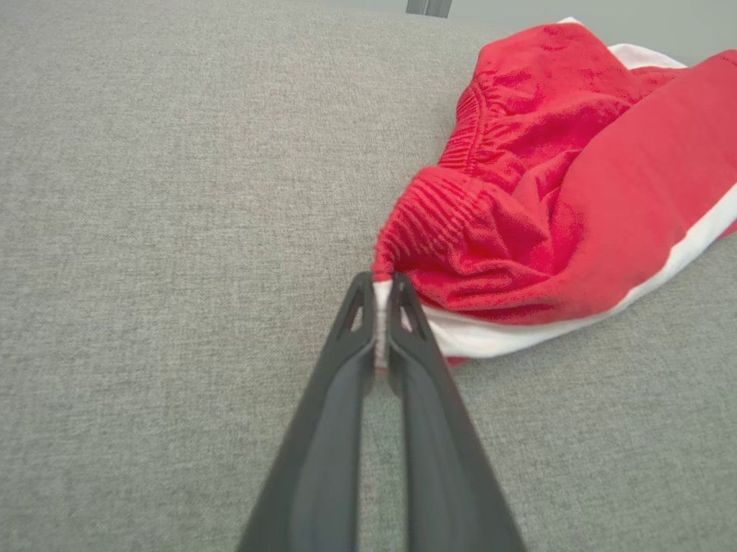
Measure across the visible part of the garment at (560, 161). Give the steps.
True size: about 14.5 cm
Endpoints: (480, 52), (653, 288)
Size in pixels = sqrt((653 - 480)^2 + (288 - 52)^2) = 293 px
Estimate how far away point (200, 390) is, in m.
0.126
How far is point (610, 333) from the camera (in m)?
0.163
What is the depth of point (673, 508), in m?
0.134
